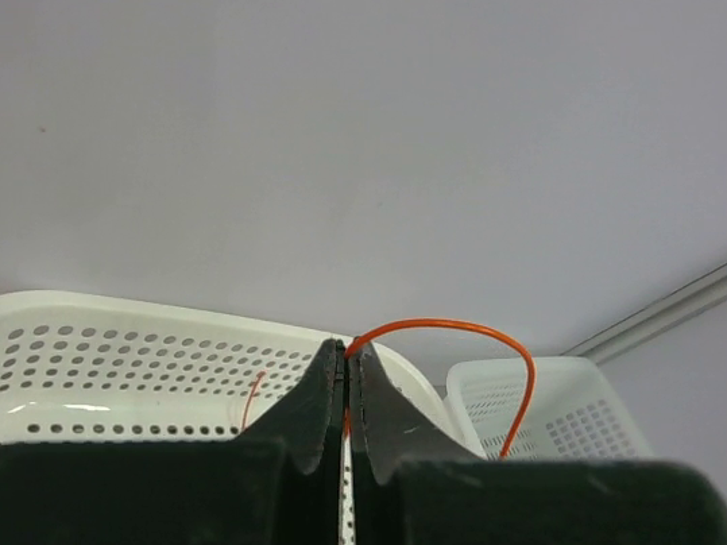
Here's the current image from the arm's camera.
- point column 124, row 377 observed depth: 31.6 cm
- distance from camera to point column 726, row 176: 39.5 cm
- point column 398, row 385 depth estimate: 42.7 cm
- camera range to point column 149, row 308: 28.8 cm
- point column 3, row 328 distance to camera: 23.9 cm
